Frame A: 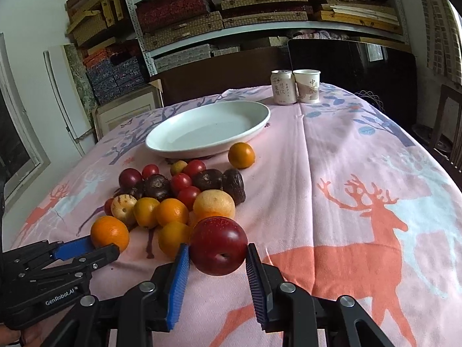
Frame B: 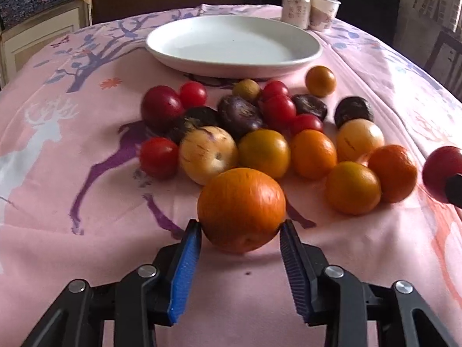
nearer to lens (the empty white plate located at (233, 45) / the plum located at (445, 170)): The plum.
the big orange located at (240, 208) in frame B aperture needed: 4 cm.
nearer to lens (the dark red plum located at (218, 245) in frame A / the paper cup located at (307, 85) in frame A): The dark red plum.
